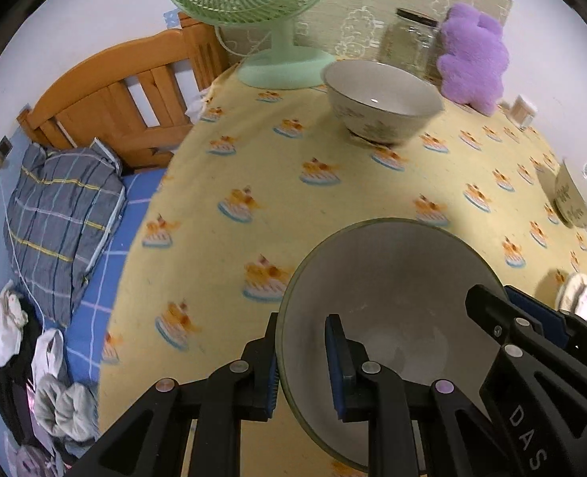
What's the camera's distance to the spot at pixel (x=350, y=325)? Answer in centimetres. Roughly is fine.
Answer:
That's 13 cm.
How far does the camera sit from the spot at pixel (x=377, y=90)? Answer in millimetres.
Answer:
239 mm.
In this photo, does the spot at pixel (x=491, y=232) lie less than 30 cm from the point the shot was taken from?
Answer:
Yep.
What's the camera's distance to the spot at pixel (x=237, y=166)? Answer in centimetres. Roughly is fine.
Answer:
I'd say 24 cm.
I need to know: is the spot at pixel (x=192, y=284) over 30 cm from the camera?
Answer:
Nope.
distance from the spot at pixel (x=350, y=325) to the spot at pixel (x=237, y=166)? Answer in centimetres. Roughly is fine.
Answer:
About 19 cm apart.
